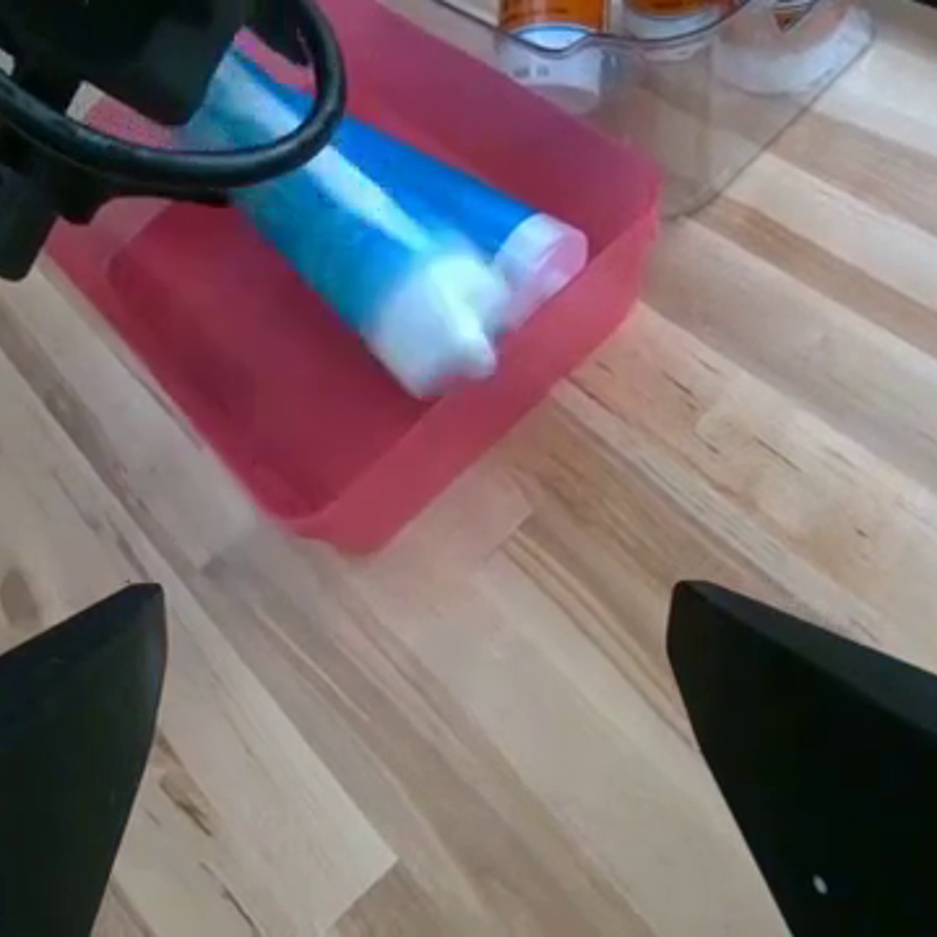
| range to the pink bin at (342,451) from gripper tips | 10 in |
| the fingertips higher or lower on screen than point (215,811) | higher |
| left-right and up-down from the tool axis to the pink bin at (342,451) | left by 1 in, then down by 3 in |
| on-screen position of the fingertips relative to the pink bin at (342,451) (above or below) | below |
